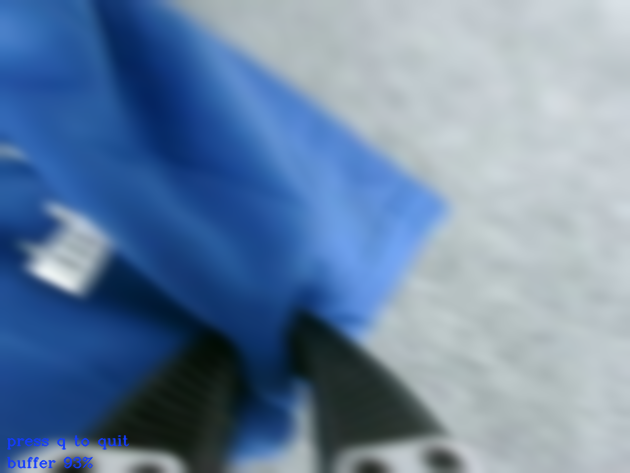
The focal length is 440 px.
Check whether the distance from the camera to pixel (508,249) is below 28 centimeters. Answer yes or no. yes
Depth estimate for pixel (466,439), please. 16.1 centimeters
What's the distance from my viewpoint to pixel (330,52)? 20.6 centimeters
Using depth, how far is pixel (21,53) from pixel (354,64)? 13.1 centimeters
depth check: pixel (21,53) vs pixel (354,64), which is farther pixel (354,64)
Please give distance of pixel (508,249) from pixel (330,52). 11.9 centimeters
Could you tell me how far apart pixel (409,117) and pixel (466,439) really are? 13.5 centimeters
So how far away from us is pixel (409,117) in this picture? 20.2 centimeters
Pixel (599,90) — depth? 22.9 centimeters
